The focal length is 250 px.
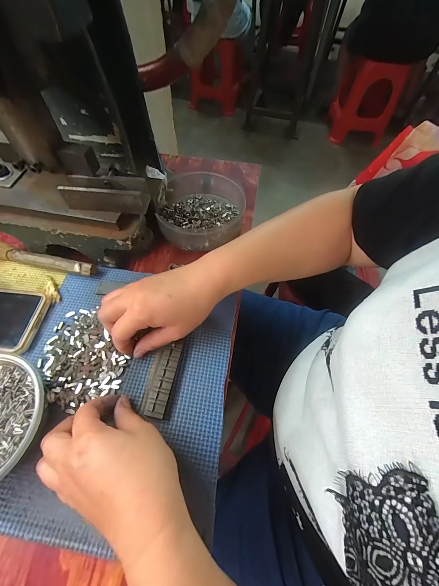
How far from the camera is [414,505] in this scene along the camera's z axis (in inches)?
5.13

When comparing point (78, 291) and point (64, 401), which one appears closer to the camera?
point (64, 401)

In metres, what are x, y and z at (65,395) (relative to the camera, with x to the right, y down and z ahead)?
(-0.159, 0.106, 0.260)

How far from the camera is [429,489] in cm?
13.0

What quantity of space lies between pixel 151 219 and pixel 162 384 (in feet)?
0.776

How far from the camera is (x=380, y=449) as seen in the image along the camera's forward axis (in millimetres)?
156

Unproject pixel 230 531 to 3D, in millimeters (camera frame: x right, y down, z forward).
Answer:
(14, 306, 324)

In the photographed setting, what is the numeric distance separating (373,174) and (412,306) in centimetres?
92.4

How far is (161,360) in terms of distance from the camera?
0.273 metres

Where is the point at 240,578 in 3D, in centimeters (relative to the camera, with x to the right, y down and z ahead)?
(2.4, 32.7, 28.8)

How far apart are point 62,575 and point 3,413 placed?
14.1 centimetres

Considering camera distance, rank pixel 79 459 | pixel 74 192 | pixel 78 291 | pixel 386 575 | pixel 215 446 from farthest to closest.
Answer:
1. pixel 78 291
2. pixel 74 192
3. pixel 215 446
4. pixel 79 459
5. pixel 386 575

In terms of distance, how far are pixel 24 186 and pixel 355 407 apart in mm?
425

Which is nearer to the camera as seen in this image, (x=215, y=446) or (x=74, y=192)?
(x=215, y=446)

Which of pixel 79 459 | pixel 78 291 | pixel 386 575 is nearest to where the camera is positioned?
pixel 386 575

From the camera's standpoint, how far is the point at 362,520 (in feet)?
0.484

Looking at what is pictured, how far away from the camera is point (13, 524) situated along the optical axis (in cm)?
21.2

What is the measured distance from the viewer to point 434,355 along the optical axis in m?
0.156

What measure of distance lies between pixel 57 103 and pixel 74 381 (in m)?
0.335

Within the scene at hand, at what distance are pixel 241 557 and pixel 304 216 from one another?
418 mm

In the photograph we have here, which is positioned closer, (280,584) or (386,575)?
(386,575)

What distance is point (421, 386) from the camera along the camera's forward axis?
0.151 metres

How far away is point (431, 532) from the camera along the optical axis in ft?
0.394
